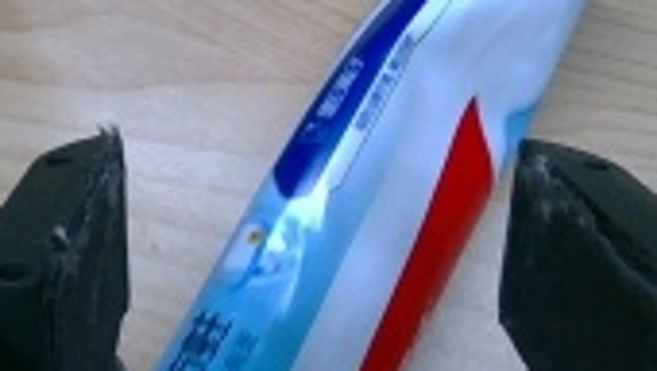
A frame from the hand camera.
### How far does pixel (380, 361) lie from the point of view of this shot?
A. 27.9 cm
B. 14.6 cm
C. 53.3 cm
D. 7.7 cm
B

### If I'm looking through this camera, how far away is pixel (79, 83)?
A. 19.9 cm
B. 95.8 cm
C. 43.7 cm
A

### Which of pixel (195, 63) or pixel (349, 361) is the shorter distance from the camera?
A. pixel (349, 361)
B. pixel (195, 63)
A

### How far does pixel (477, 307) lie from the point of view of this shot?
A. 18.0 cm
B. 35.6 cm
A

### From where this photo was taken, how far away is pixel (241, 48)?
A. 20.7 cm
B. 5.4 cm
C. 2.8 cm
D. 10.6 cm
A

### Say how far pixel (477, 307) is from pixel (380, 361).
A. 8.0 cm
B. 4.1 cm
B

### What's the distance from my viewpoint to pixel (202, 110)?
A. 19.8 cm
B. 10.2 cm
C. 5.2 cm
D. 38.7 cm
A

